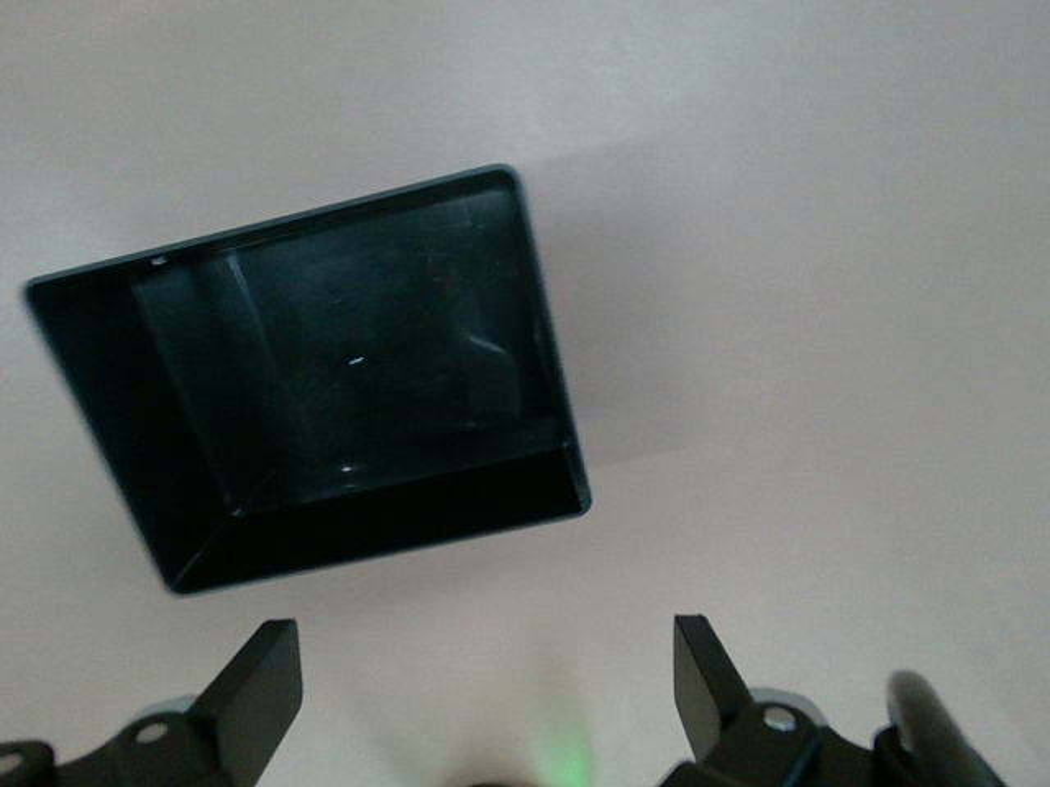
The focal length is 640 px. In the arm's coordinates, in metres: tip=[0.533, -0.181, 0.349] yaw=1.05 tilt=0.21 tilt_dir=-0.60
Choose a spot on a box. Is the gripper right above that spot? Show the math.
Box: at (360, 376)
Where the gripper would land: (517, 326)
Offset right in the picture ≈ -0.127 m
Offset up in the picture ≈ -0.038 m
Picture right, in the arm's axes = (cos(yaw), sin(yaw)) = (cos(1.05), sin(1.05)) = (0.498, 0.867)
Picture up, in the arm's axes = (-sin(yaw), cos(yaw)) = (-0.867, 0.498)
Move = offset right · picture right + offset up · picture up = -0.127 · (0.498, 0.867) + (-0.038) · (-0.867, 0.498) = (-0.030, -0.129) m
New position = tip + move = (0.533, -0.181) + (-0.030, -0.129) = (0.503, -0.310) m
Distance to move = √((-0.030)² + (-0.129)²) = 0.132 m
Lined up (within 0.02 m)? 0.132 ≥ 0.02, so no
